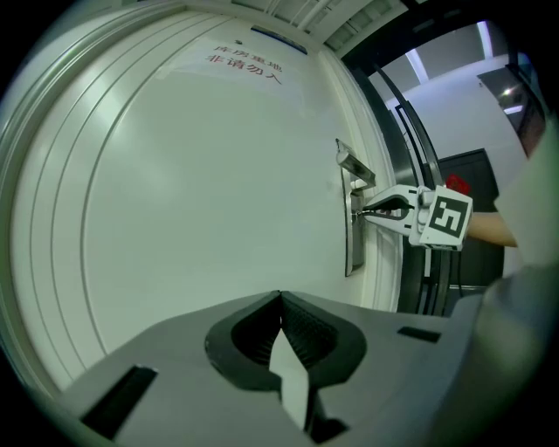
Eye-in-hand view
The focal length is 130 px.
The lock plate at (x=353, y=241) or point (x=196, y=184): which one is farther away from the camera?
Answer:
The lock plate at (x=353, y=241)
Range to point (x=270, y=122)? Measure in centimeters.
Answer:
20 centimeters
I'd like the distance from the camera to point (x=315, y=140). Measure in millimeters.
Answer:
255 millimeters
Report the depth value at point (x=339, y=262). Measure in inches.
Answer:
10 inches
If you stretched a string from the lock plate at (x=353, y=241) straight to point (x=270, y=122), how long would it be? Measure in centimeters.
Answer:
29 centimeters
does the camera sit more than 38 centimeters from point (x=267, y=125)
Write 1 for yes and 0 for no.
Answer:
0
